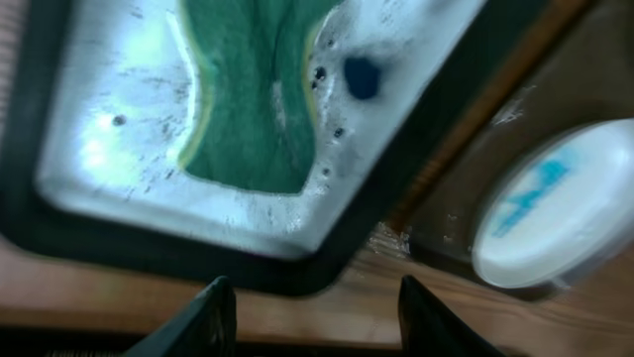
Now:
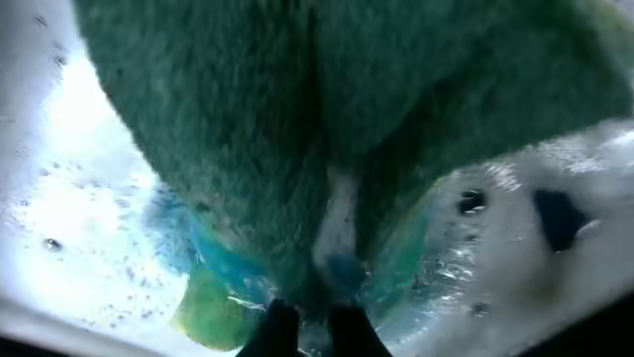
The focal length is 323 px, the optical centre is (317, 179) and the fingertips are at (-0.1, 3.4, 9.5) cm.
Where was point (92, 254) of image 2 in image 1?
[144, 122]
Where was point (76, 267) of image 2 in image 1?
[131, 136]
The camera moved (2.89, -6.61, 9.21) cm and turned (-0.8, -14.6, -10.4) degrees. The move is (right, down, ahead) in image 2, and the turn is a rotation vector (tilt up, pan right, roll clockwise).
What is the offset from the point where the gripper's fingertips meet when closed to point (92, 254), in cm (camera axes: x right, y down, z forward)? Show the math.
Match in image 1: (144, 122)
Lens distortion: small
Without the rotation = (144, 122) rotated by (0.8, 14.6, 10.4) degrees = (250, 102)
Disparity in x = 250 - 92 = 158 px
Pixels from centre = 250 - 317 = -67 px
Depth = (focal length * move right - pixels from centre * move ahead) / disparity = (323 * 2.89 - (-67) * 9.21) / 158 = (933.47 - (-617.07)) / 158 = 1550.54 / 158 = 9.8 cm
Right of the camera = (x - centre x) * depth / focal length = (92 - 317) * 9.8 / 323 = -6.8 cm
Down from the camera = (y - centre y) * depth / focal length = (254 - 179) * 9.8 / 323 = 2.3 cm
From the fingertips = (right, down, depth) - fingertips = (-6.8, 2.3, 9.8) - (-0.1, 3.4, 9.5) = (-6.7, -1.1, 0.3) cm
If I closed now, would that point be between the fingertips? no
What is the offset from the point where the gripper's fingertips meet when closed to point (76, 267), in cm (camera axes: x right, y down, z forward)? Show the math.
Match in image 1: (131, 136)
Lens distortion: small
Without the rotation = (131, 136) rotated by (0.8, 14.6, 10.4) degrees = (237, 113)
Disparity in x = 237 - 76 = 161 px
Pixels from centre = 237 - 317 = -80 px
Depth = (focal length * move right - pixels from centre * move ahead) / disparity = (323 * 2.89 - (-80) * 9.21) / 161 = (933.47 - (-736.8)) / 161 = 1670.27 / 161 = 10.4 cm
Right of the camera: about -7.9 cm
Down from the camera: about 2.9 cm
From the fingertips = (right, down, depth) - fingertips = (-7.9, 2.9, 10.4) - (-0.1, 3.4, 9.5) = (-7.8, -0.5, 0.9) cm
If I closed now, would that point be between the fingertips? no
